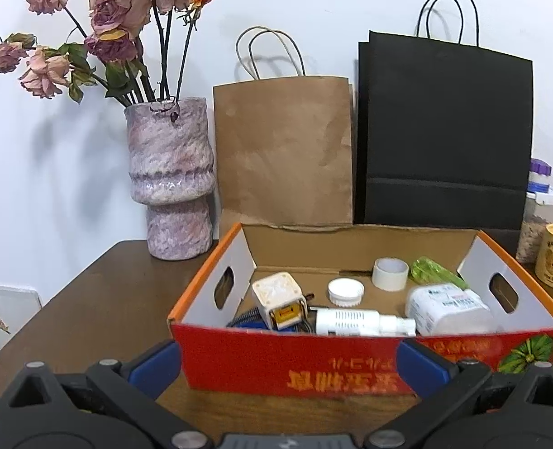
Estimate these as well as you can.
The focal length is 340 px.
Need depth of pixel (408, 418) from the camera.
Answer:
approx. 0.061 m
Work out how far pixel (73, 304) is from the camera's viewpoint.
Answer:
approx. 0.390 m
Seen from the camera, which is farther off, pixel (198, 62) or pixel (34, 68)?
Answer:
pixel (198, 62)
